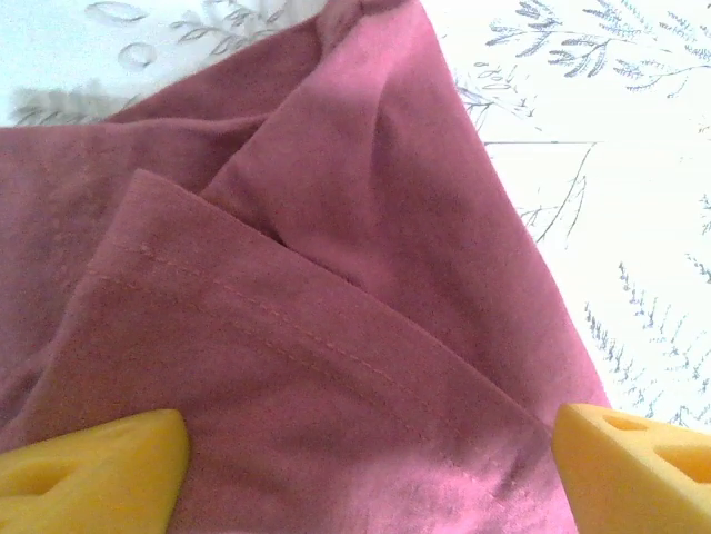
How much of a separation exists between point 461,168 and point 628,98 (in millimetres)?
79

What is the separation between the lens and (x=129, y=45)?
0.102 metres

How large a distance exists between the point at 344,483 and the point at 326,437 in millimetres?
11

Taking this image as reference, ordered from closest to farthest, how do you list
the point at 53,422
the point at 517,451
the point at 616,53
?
the point at 53,422, the point at 517,451, the point at 616,53

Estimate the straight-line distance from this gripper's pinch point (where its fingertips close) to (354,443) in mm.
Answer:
7

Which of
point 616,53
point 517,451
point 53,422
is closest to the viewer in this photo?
point 53,422

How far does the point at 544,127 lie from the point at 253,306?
0.104 m

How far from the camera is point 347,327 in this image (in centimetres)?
10.0

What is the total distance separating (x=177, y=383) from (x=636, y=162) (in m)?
0.154

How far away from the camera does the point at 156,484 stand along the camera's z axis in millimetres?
83

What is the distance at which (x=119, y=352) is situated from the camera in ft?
0.289

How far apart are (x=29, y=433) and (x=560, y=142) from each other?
155 mm

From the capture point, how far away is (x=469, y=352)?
110mm

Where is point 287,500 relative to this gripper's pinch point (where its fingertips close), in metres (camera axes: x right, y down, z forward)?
(-0.018, 0.016, 0.000)

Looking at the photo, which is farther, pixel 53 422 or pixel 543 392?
pixel 543 392

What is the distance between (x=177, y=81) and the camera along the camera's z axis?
103 millimetres

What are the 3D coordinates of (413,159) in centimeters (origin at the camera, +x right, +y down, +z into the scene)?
(1.4, -2.7, 11.0)

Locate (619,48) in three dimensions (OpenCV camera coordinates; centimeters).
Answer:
(8.9, -7.5, 14.6)

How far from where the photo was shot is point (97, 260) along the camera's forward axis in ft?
0.287

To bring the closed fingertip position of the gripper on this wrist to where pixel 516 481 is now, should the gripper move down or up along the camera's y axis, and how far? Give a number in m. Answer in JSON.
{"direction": "down", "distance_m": 0.018}

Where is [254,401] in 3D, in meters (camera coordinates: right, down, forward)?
(-0.023, 0.029, 0.095)

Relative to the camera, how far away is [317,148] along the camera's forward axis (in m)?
0.103

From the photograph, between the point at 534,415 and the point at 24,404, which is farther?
the point at 534,415

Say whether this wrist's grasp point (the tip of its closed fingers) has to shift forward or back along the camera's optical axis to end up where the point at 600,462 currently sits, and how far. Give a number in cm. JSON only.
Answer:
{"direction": "back", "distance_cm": 1.7}

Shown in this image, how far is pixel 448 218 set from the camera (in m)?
0.111

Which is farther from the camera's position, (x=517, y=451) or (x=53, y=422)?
(x=517, y=451)

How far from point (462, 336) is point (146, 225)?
0.079 meters
